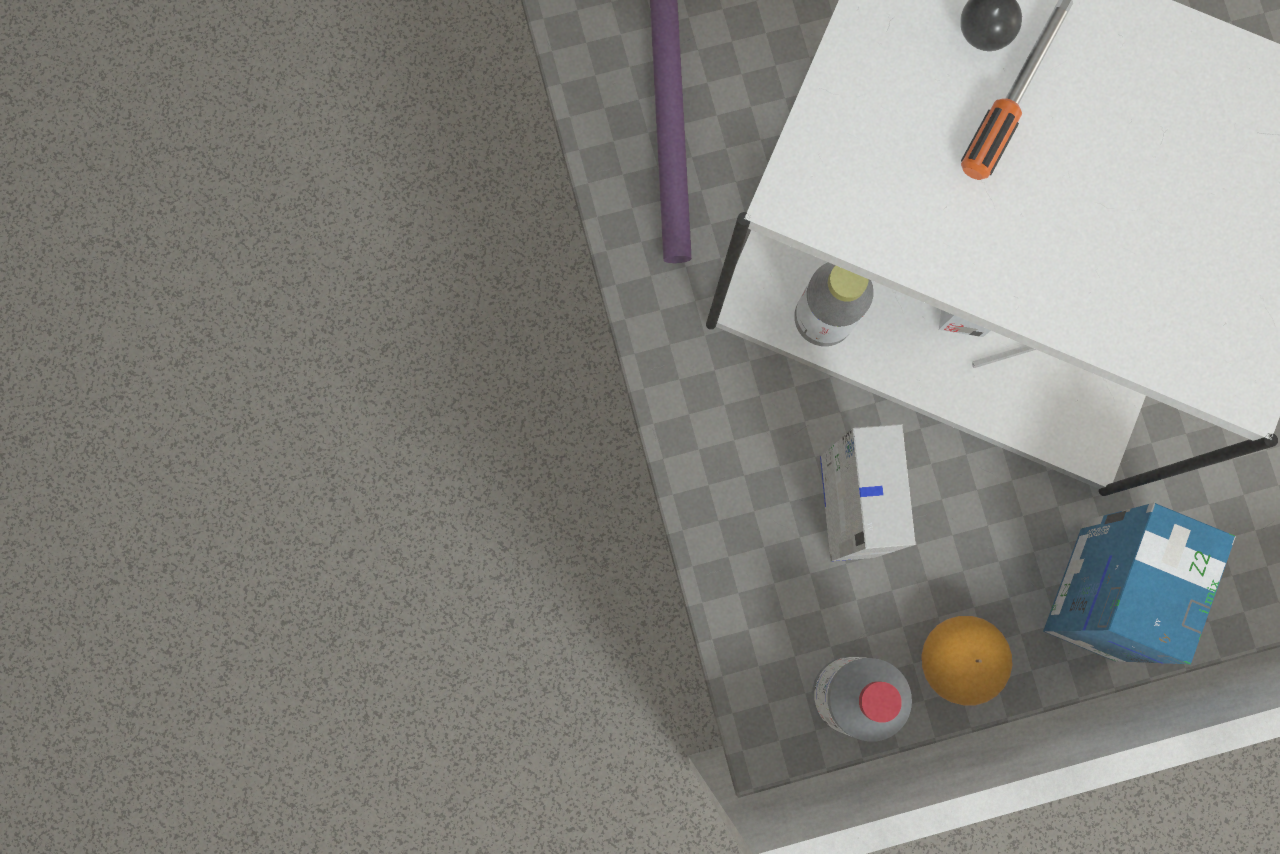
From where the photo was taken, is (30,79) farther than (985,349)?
Yes

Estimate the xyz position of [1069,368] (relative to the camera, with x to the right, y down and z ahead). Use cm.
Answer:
(37.3, -5.1, 124.3)

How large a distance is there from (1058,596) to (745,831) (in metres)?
0.336

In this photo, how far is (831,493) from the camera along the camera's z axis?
1.197m

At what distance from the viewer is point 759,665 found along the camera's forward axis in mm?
1217

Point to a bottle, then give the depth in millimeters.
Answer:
(832, 305), 1137 millimeters

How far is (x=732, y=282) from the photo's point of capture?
1249 mm

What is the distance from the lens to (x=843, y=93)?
95.8cm

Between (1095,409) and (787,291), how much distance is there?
285mm

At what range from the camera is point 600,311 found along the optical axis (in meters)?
1.994

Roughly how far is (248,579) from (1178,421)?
1224mm

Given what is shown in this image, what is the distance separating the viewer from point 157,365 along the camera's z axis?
1971 millimetres

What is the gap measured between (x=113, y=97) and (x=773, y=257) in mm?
1201

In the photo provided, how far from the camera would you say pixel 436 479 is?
195.5cm

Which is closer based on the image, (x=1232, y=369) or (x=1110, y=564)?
(x=1232, y=369)

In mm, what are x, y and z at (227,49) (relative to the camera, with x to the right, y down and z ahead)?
(-588, -538, 2040)

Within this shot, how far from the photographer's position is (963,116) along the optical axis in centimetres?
95.7

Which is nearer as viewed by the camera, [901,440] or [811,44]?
[901,440]
